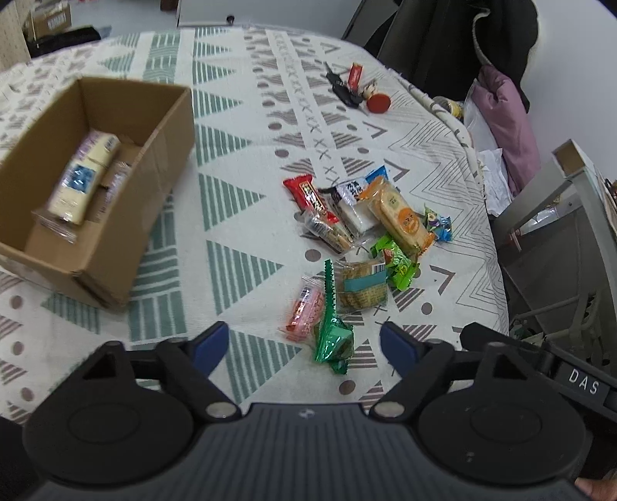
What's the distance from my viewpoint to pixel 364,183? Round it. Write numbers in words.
thirteen inches

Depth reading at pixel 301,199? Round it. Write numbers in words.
twelve inches

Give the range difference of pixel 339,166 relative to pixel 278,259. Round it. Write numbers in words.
three inches

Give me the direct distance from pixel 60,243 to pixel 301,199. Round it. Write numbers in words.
eleven inches

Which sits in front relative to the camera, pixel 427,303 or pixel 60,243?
pixel 60,243

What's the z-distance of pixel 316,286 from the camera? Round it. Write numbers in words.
eleven inches

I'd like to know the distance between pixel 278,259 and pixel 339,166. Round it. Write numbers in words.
six inches

